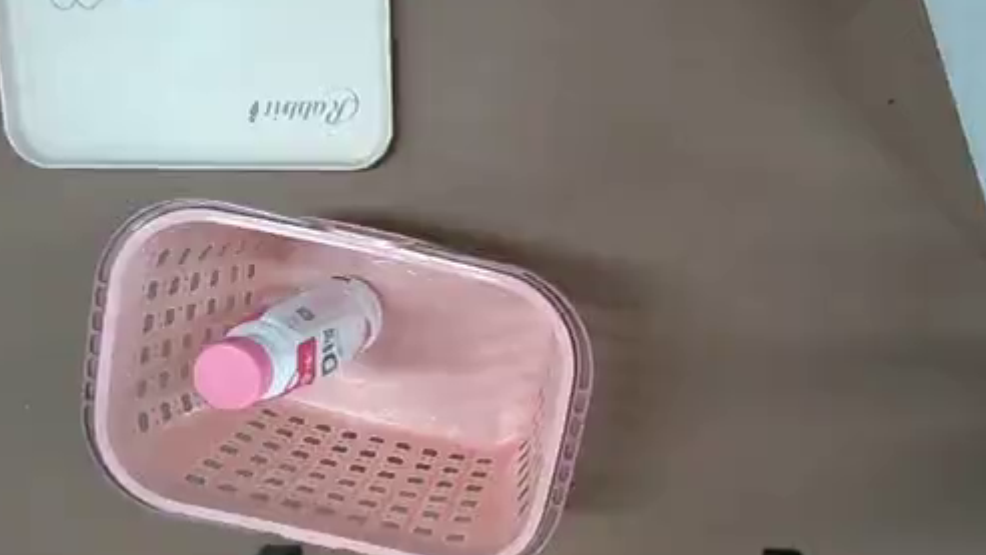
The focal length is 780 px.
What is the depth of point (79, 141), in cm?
61.1
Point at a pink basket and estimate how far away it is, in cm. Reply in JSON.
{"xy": [425, 457], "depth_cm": 61.1}
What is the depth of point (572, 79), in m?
0.597
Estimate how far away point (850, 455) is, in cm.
64.0
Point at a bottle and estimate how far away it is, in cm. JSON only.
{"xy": [315, 331], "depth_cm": 48.8}
